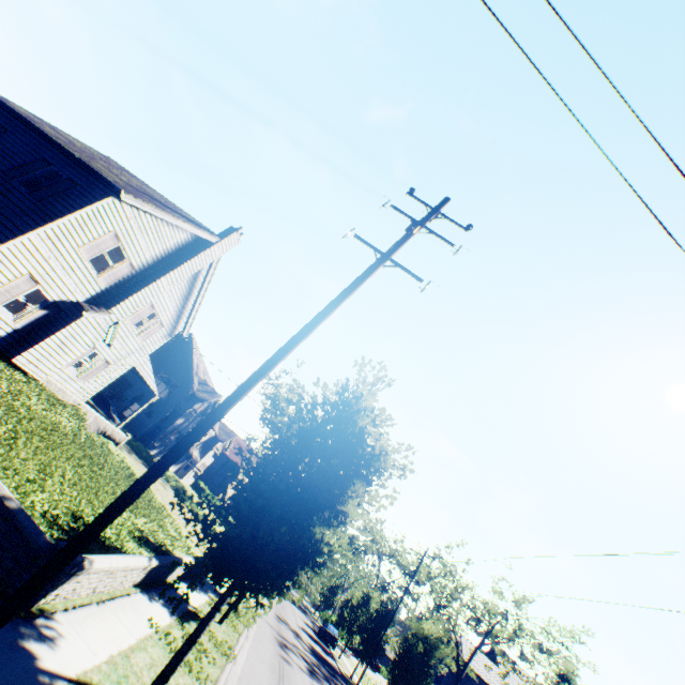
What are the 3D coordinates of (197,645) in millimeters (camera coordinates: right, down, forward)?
(-3993, 8354, 9430)

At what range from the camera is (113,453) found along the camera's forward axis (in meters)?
21.5

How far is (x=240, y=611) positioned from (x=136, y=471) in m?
12.1

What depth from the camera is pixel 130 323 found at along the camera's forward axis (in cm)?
1861

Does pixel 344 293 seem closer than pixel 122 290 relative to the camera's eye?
Yes

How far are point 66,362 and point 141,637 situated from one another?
13278 millimetres

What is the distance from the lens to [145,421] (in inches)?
1316

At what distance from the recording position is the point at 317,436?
330 inches

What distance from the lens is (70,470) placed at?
42.2ft

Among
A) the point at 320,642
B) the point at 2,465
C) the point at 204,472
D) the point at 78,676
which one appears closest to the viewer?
the point at 78,676

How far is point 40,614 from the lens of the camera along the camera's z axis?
5633 millimetres

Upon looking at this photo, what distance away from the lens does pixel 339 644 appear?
164 feet

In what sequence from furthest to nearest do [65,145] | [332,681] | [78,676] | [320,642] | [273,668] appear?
[320,642] > [332,681] > [65,145] > [273,668] > [78,676]

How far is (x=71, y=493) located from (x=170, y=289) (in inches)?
454

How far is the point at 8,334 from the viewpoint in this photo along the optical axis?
13.8 meters

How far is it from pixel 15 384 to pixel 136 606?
1080cm

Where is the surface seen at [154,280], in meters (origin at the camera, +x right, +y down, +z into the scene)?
(-9.65, -3.16, 17.59)

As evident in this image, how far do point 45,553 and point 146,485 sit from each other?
2.82m

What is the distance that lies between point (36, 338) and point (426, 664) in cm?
2722

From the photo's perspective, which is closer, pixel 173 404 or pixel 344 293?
pixel 344 293

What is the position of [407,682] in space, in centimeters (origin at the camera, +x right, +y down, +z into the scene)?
(375, 1967, 1983)

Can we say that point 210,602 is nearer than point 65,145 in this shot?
Yes

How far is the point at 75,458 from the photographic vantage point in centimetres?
1382
